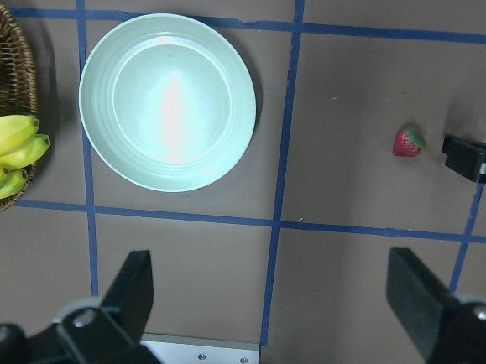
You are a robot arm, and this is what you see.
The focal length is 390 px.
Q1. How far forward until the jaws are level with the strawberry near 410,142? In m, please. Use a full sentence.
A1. The approach depth from the fingertips to the strawberry near 410,142 is about 0.274 m.

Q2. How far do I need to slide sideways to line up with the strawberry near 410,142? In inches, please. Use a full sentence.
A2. Seen from the wrist camera, the strawberry near 410,142 is offset from the fingertips by 6.5 in right.

